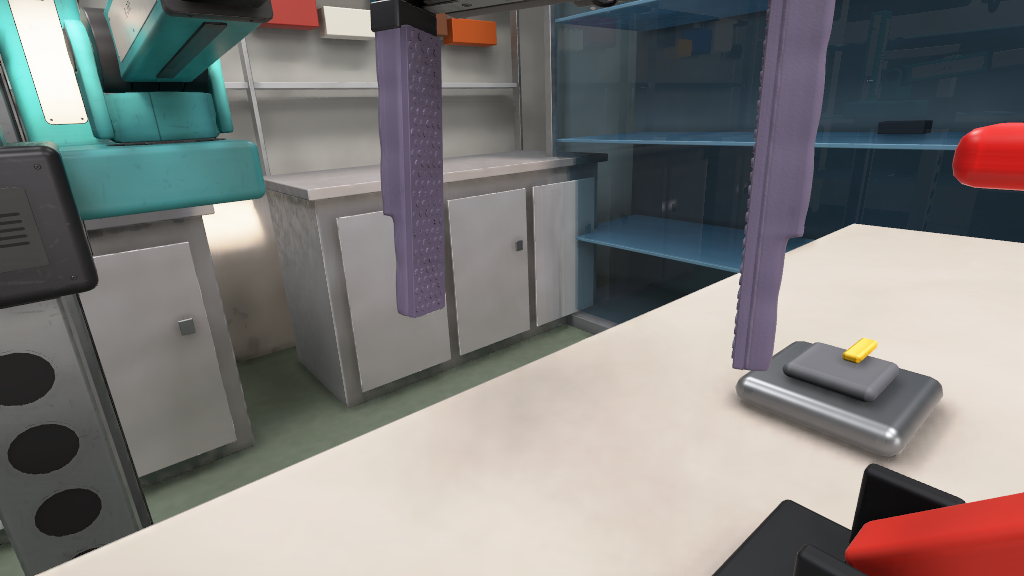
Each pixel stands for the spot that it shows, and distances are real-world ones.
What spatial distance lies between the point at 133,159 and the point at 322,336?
1.505 metres

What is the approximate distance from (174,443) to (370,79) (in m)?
1.892

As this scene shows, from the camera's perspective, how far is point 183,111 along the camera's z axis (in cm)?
77.1

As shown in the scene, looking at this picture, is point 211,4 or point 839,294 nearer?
point 211,4

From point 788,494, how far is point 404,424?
306 millimetres

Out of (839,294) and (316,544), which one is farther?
(839,294)

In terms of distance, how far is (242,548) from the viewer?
334 millimetres

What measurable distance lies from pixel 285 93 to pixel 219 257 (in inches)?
32.33

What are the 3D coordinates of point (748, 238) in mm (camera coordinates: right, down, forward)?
(74, -15, 162)

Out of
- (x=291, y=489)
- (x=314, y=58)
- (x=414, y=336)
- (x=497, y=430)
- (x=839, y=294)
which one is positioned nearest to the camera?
(x=291, y=489)

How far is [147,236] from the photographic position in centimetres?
153.6

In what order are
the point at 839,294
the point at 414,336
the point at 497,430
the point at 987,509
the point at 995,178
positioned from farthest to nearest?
the point at 414,336 → the point at 839,294 → the point at 497,430 → the point at 987,509 → the point at 995,178

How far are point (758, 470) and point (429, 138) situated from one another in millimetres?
338

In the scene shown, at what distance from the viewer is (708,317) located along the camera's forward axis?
0.666 meters

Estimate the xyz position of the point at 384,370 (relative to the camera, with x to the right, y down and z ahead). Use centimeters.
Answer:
(-51.6, 33.4, 209.9)

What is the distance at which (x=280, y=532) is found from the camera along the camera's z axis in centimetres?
34.6

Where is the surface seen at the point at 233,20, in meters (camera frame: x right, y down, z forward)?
(-0.277, -0.266, 0.516)

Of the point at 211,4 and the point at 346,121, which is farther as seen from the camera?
the point at 346,121

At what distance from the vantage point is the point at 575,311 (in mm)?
2783

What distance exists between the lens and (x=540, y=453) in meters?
0.415

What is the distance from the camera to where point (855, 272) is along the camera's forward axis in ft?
2.671

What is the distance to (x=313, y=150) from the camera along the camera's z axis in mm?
2554

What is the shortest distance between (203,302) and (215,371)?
228mm
